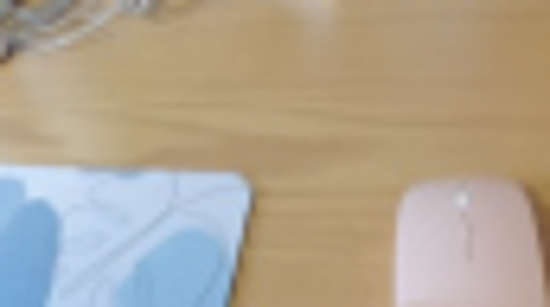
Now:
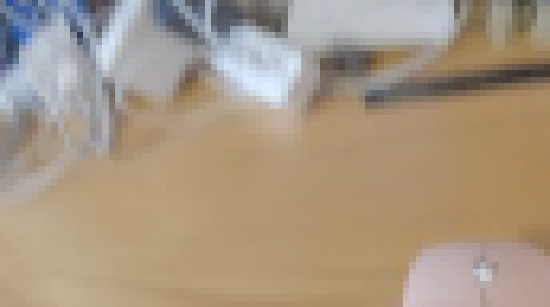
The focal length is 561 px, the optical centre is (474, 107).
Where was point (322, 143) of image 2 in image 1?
[355, 16]
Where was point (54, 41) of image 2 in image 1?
out of view
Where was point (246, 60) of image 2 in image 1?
out of view
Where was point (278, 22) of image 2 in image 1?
out of view
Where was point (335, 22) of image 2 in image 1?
out of view
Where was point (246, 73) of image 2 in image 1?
out of view
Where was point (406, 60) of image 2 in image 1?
out of view
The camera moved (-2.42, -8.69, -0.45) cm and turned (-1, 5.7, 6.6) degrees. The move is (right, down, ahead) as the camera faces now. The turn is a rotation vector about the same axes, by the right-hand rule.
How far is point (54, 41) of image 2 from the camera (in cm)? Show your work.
Same point in image 1: out of view, so can't triangulate
Depth by eye ≈ 40.4 cm
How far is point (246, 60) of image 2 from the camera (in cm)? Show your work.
Same point in image 1: out of view, so can't triangulate
Depth by eye ≈ 40.0 cm
